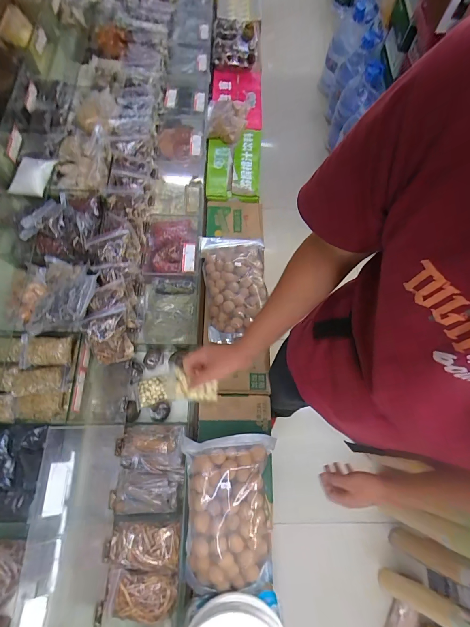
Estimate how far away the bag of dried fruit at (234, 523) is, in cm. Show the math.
Opposite edges: (228, 436), (232, 590)
True size ≈ 35.1 cm
Size in pixels = √((232 - 228)² + (590 - 436)²) = 154 px
Focal length ≈ 300 px
Distance = focal length × true size / size in pixels = 300 × 35.1 / 154 = 68.4 cm
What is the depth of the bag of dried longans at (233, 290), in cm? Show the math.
Opposite edges: (222, 238), (229, 343)
True size ≈ 31.1 cm
Size in pixels = √((229 - 222)² + (343 - 238)²) = 105 px
Distance = focal length × true size / size in pixels = 300 × 31.1 / 105 = 88.9 cm
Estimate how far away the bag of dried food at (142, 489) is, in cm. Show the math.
Opposite edges: (112, 491), (179, 496)
True size ≈ 16.0 cm
Size in pixels = √((179 - 112)² + (496 - 491)²) = 67 px
Distance = focal length × true size / size in pixels = 300 × 16.0 / 67 = 71.6 cm
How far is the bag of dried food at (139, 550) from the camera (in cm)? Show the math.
Opposite edges: (106, 547), (179, 546)
True size ≈ 16.5 cm
Size in pixels = √((179 - 106)² + (547 - 546)²) = 73 px
Distance = focal length × true size / size in pixels = 300 × 16.5 / 73 = 67.8 cm
